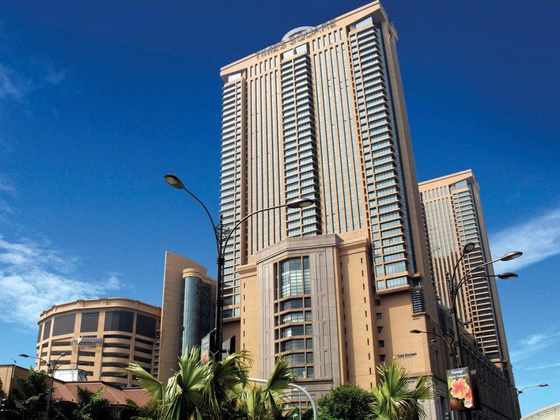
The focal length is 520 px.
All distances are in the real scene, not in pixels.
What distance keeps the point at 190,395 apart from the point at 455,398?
42.6 feet

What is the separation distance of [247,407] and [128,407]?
137 ft

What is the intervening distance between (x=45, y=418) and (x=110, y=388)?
544 inches

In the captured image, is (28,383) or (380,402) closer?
(380,402)

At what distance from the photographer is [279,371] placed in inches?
579

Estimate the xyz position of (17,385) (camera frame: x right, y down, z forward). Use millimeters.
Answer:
(-24261, 16262, 47907)

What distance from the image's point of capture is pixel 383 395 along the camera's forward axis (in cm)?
2009

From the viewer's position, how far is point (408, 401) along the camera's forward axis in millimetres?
19867

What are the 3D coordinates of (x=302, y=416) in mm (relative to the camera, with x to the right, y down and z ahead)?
(2386, 21905, 55243)

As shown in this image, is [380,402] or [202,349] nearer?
[202,349]

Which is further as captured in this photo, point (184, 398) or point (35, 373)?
point (35, 373)

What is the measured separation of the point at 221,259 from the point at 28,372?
1705 inches

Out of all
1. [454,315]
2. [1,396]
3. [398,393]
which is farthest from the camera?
[1,396]

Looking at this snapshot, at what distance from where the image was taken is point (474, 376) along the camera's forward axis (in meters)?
20.9

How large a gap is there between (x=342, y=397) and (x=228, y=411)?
7012cm

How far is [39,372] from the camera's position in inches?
1949

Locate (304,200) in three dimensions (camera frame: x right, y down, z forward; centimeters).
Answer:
(82, -31, 1712)

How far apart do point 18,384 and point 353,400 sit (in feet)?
161

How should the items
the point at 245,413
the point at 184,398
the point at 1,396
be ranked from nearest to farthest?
the point at 184,398
the point at 245,413
the point at 1,396

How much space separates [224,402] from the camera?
13842mm

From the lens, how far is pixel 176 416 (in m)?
12.5

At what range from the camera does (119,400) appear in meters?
52.5

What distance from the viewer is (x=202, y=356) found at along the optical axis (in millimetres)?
14514
